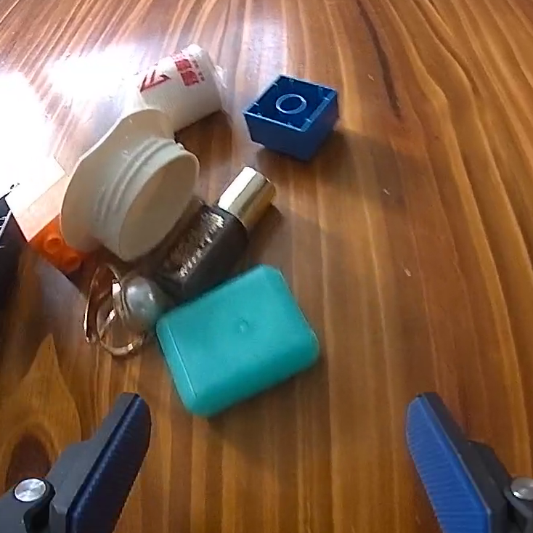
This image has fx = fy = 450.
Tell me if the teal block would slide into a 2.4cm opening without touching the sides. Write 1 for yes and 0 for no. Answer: 0
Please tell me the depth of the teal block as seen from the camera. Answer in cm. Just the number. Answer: 14.9
